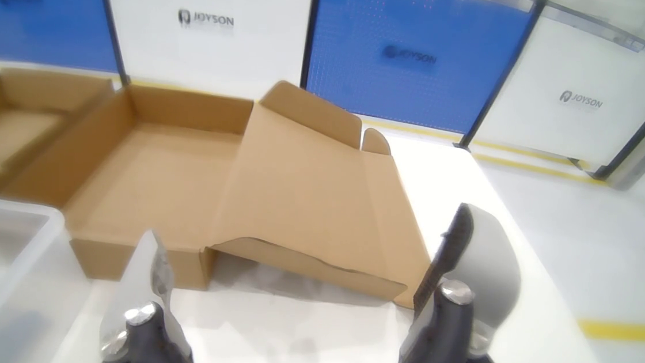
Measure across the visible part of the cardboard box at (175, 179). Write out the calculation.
Physical size ≈ 49.3 cm
Opposite edges: (27, 167), (407, 199)
Apparent size = √((407 − 27)² + (199 − 167)²) = 381 px
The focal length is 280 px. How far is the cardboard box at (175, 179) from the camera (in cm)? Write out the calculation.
Distance = focal length × physical size / apparent size = 280 × 49.3 / 381 = 36.2 cm
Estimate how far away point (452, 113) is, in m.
2.347
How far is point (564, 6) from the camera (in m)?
1.749
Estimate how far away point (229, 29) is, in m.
1.989
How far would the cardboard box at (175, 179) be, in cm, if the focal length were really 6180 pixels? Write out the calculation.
Distance = focal length × physical size / apparent size = 6180 × 49.3 / 381 = 799.7 cm
